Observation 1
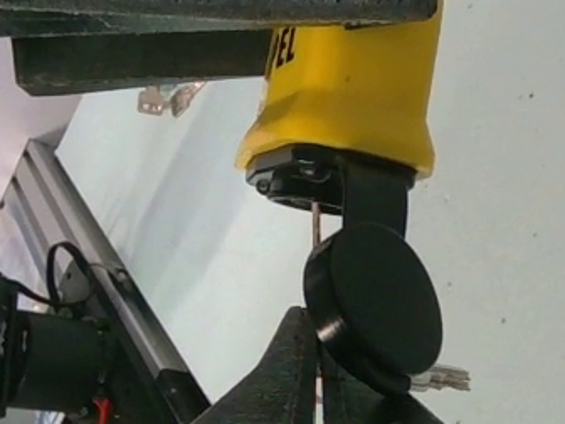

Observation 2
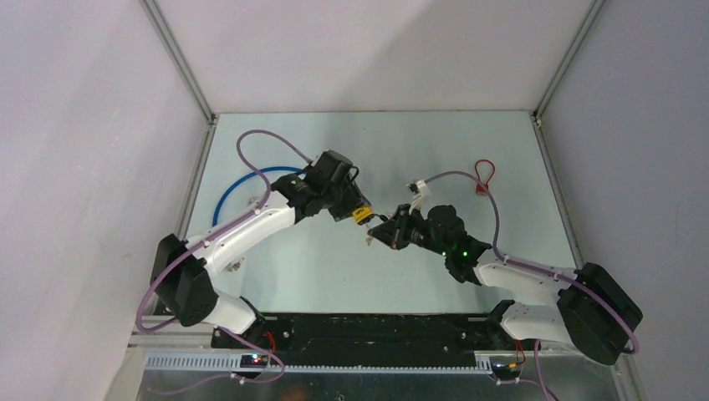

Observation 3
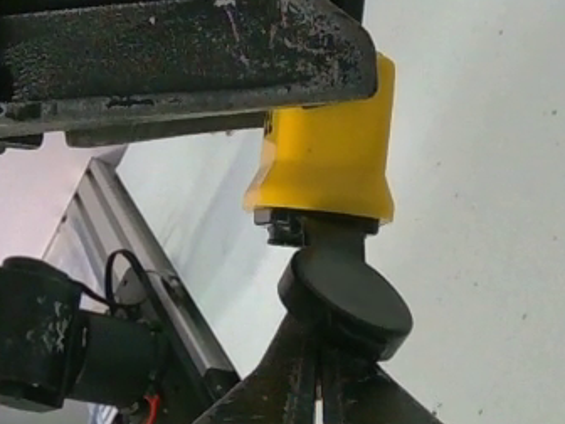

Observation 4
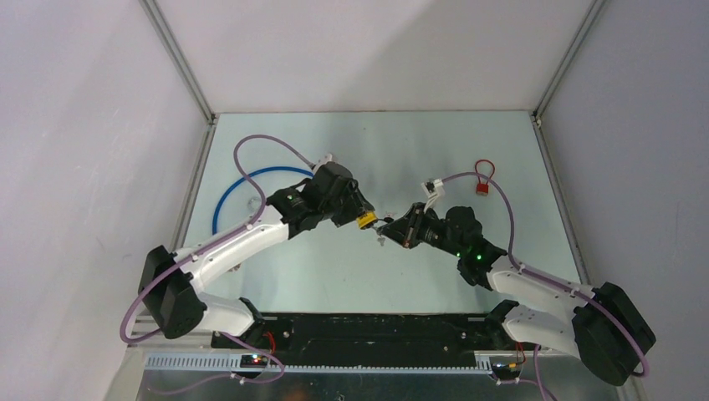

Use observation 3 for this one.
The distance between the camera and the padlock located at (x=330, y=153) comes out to 14.3 centimeters.
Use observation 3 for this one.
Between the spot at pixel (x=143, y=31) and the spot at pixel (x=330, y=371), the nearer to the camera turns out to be the spot at pixel (x=330, y=371).
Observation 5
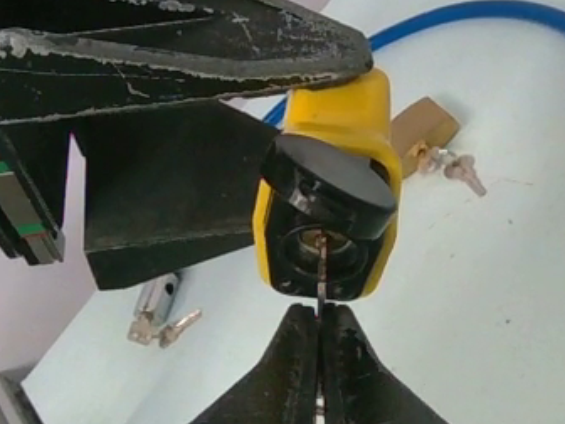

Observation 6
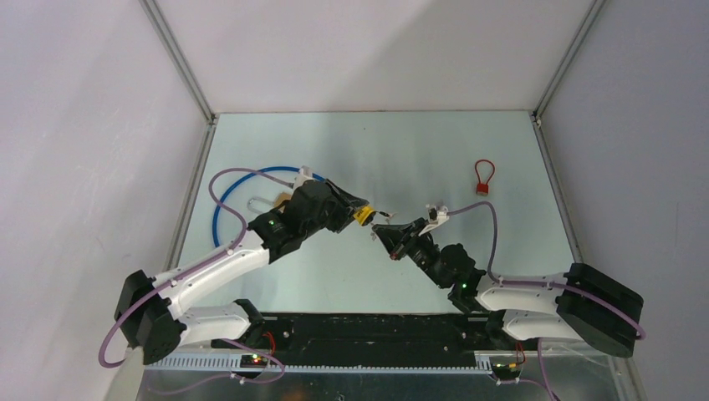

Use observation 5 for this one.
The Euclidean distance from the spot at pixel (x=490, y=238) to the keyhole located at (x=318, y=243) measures 27.5 centimeters.
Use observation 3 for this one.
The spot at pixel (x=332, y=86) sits 13.7 centimeters from the camera.
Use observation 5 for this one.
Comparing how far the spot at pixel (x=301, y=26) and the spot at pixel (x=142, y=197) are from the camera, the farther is the spot at pixel (x=142, y=197).
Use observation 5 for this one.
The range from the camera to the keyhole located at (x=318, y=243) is 14.5 centimeters.
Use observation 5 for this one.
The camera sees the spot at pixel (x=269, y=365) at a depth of 10.7 centimeters.
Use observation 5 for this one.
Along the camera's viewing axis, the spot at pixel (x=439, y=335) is 37.8 centimeters out.
